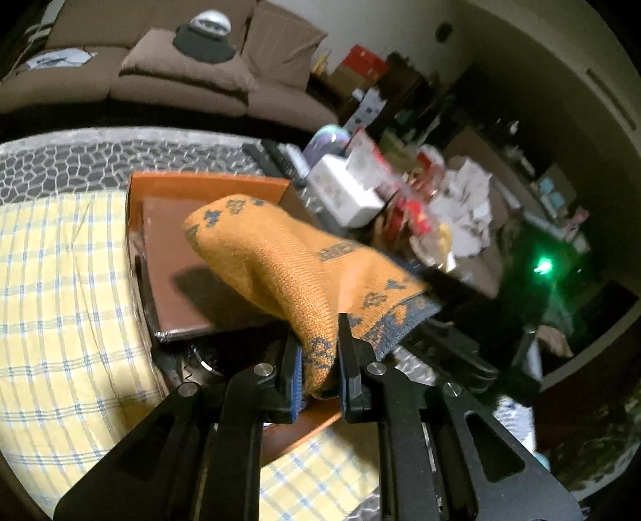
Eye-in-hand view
Which is at less depth: the surface at <221, 111> or the surface at <337, 69>?
1: the surface at <337, 69>
2: the surface at <221, 111>

2

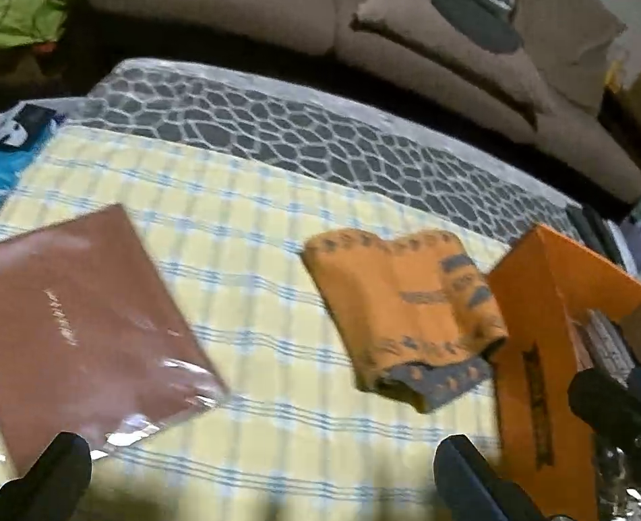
Which is at less depth: the surface at <70, 0> or the surface at <317, 309>?
1: the surface at <317, 309>
2: the surface at <70, 0>

1

